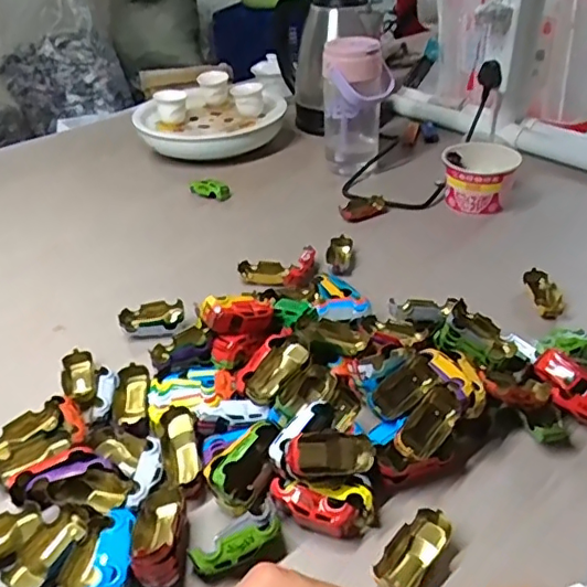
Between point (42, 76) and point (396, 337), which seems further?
point (42, 76)

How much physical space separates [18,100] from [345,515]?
7.444ft

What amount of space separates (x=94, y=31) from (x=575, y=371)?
2183 millimetres

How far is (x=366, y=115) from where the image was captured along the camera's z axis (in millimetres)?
872

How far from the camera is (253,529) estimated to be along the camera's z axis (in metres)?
0.410

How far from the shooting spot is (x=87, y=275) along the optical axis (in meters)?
0.724

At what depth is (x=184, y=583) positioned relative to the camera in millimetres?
409

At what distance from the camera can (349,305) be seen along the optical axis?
611mm

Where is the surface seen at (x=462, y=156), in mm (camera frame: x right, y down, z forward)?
(224, -182, 810)

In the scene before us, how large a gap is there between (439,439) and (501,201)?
40.8 cm

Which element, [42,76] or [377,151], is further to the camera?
[42,76]

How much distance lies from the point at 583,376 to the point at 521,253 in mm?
236

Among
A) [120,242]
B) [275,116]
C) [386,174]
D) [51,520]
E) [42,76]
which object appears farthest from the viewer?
[42,76]

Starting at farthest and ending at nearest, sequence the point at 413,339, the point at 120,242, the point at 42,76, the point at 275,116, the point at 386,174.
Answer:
the point at 42,76 → the point at 275,116 → the point at 386,174 → the point at 120,242 → the point at 413,339

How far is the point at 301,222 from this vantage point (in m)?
0.824

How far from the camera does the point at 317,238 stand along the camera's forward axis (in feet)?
2.559

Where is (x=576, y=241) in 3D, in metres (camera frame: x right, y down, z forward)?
(0.323, -0.060, 0.700)

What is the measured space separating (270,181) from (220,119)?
18.5cm

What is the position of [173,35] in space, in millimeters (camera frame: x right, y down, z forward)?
(-453, -974, 2318)

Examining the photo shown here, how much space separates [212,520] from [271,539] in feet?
0.179

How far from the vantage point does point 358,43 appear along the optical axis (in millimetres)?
808

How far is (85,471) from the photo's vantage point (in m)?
0.463

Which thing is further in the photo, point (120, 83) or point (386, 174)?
point (120, 83)
